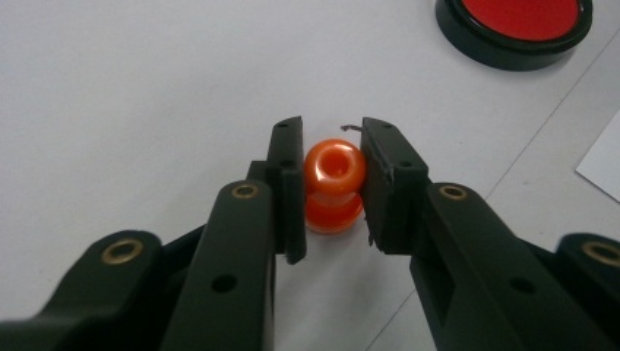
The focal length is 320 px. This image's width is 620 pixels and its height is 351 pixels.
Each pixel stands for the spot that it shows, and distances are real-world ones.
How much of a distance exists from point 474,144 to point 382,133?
5.7 centimetres

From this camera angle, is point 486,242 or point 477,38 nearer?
point 486,242

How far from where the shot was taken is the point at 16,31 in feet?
0.496

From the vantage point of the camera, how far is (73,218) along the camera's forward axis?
0.387 feet

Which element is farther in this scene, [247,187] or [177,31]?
[177,31]

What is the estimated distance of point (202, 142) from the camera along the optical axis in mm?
131

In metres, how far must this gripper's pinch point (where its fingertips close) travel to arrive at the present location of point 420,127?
0.053

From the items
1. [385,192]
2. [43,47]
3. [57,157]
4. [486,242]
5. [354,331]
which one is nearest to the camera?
[486,242]

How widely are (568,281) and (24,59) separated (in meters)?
0.214

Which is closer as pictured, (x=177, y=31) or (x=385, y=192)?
(x=385, y=192)

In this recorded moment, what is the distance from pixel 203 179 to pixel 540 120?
0.145 m

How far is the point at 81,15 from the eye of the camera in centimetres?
15.6

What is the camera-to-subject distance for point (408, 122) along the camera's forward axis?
0.136 metres

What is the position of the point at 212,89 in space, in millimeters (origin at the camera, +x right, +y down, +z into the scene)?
(-43, -38, 141)

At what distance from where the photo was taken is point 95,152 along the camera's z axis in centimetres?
12.8

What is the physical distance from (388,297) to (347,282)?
0.049 feet

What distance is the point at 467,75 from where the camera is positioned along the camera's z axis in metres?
0.146

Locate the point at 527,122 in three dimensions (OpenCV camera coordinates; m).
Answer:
(0.095, -0.023, 0.137)

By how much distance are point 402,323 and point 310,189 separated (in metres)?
0.056

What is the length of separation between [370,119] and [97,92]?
0.120 metres

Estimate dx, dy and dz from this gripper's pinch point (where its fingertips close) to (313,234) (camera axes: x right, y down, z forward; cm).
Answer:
(-0.3, 2.6, 0.8)

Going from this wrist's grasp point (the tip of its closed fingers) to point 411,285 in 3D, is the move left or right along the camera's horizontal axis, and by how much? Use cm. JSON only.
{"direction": "right", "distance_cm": 3.1}

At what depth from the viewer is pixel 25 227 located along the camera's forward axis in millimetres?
116

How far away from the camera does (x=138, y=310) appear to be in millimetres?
52

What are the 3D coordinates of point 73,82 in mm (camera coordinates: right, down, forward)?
(-106, -42, 141)

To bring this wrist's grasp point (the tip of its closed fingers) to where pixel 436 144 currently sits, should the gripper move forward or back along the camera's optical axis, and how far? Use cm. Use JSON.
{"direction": "forward", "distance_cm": 2.5}

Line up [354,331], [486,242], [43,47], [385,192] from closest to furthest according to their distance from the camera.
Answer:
[486,242] < [385,192] < [354,331] < [43,47]
